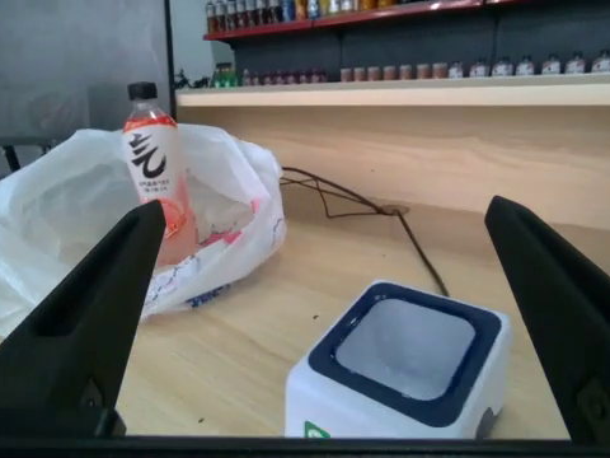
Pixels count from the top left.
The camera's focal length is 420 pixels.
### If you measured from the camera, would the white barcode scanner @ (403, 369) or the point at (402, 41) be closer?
The white barcode scanner @ (403, 369).

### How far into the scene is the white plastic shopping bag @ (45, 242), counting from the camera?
47.8 cm.

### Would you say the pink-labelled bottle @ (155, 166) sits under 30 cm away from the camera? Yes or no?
No.

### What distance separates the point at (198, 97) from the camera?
65.8 cm.

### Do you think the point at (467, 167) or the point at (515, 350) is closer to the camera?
The point at (515, 350).

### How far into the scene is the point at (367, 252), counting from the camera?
49.8 cm.

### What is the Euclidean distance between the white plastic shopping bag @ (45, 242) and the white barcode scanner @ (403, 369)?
44.1 cm.

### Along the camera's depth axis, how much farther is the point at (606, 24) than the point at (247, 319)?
117.1 cm.

